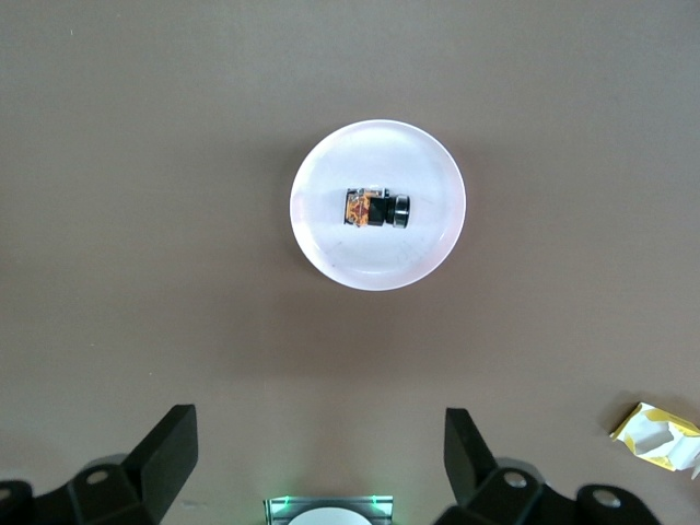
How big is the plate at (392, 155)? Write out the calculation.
True size ~ 18.5 cm
Edge pixels: (290, 205), (465, 205)
Apparent size = 465 - 290 = 175 px
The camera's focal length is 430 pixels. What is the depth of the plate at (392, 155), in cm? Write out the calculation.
Distance from the camera = focal length * true size / apparent size = 430 * 18.5 / 175 = 45.5 cm
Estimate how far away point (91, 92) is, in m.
0.409
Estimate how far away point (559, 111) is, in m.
0.422
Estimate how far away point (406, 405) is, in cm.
56.7
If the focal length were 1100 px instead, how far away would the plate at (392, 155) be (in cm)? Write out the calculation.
Distance from the camera = focal length * true size / apparent size = 1100 * 18.5 / 175 = 116.3 cm
